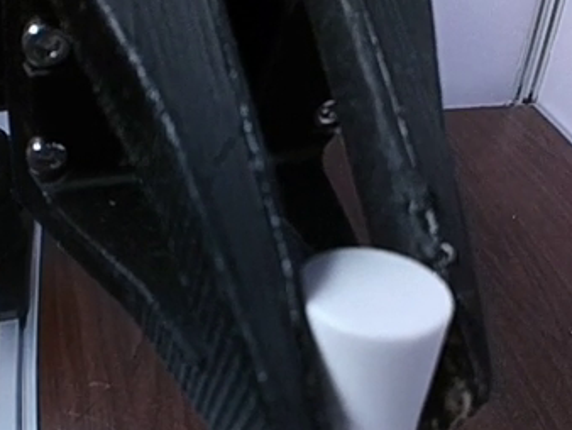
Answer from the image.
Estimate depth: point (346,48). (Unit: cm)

approximately 6.6 cm

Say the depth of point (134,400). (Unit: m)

approximately 0.434 m

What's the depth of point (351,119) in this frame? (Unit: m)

approximately 0.067 m

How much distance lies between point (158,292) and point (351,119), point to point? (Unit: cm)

approximately 3.1 cm

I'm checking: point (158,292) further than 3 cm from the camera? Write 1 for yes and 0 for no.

1

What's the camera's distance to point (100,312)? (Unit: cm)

approximately 49.9 cm

